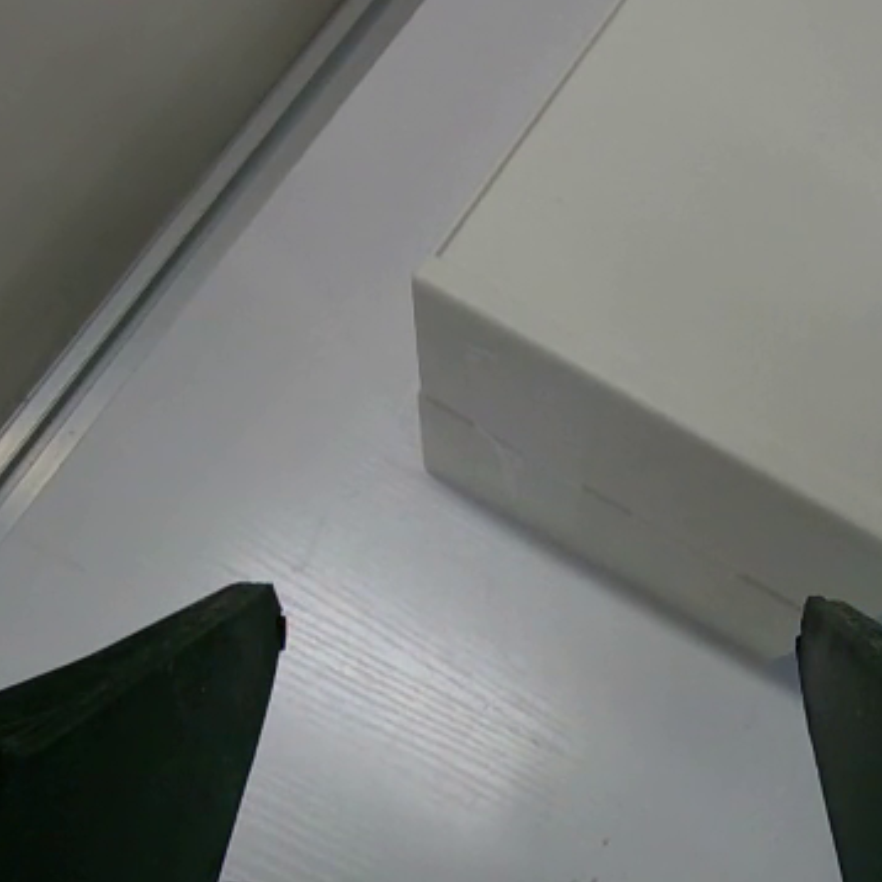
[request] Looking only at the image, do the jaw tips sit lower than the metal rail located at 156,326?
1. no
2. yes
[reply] 2
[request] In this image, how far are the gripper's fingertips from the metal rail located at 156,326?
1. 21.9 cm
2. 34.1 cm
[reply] 2
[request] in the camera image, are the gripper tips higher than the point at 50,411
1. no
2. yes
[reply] 1
